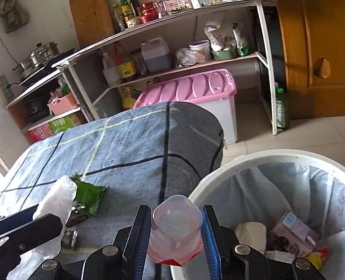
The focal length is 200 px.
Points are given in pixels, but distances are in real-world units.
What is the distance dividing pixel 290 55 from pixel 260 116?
17.87 inches

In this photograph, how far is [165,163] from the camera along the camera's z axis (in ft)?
1.01

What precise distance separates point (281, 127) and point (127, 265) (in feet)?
3.84

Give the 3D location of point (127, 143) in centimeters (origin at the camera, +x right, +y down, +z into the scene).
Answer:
(-8.6, 0.7, 38.9)

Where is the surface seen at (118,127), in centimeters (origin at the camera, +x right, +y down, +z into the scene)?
(-12.4, -3.0, 46.0)

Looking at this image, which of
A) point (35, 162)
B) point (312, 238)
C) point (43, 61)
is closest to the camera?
point (312, 238)

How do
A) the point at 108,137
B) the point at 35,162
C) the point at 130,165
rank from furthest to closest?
the point at 35,162 → the point at 108,137 → the point at 130,165

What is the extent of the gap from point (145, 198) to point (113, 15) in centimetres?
134.6

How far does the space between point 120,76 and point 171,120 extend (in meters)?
1.02

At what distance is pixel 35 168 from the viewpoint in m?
0.46

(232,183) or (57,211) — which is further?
(232,183)

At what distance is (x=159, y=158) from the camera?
0.32 m

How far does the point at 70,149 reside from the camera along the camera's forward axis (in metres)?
0.46

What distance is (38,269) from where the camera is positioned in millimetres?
55

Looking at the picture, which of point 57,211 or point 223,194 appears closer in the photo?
point 57,211

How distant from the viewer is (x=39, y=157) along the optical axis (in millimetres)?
501

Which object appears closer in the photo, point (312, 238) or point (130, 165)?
point (312, 238)

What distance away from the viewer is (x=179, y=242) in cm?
10.8

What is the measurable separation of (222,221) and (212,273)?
7.83 inches

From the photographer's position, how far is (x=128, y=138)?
1.331 feet

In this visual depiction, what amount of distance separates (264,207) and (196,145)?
17.8 cm

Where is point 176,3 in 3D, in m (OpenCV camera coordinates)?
(0.020, -0.825, 1.022)

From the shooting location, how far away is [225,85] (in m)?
0.97
